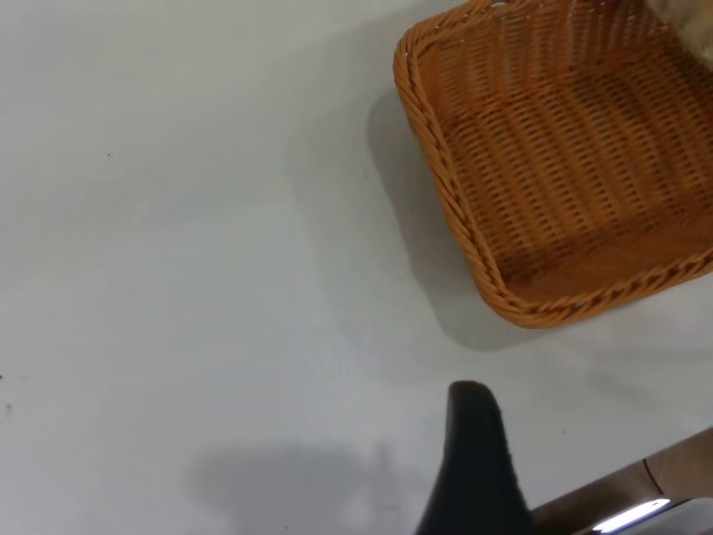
**Which one is farther, camera-wise: the basket at pixel 446,201 or the spot at 27,249?**
the spot at 27,249

**Can you estimate how far the basket at pixel 446,201 is from the spot at 304,94?**
approximately 166 millimeters

**depth from camera for the spot at 296,453**
approximately 434 millimeters

**Find the distance between the spot at 27,249 and the spot at 296,453.**
approximately 220 millimeters

